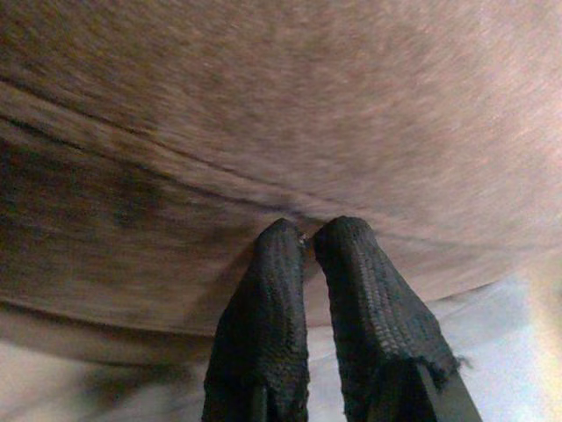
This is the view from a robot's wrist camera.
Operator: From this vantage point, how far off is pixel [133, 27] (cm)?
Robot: about 6.1 centimeters
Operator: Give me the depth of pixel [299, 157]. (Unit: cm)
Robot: about 8.0 centimeters
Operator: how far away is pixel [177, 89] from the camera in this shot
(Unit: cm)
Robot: about 6.9 centimeters
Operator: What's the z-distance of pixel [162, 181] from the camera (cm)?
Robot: about 7.4 centimeters
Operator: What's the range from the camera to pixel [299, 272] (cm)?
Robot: about 7.7 centimeters
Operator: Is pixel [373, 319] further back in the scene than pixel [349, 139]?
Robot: no
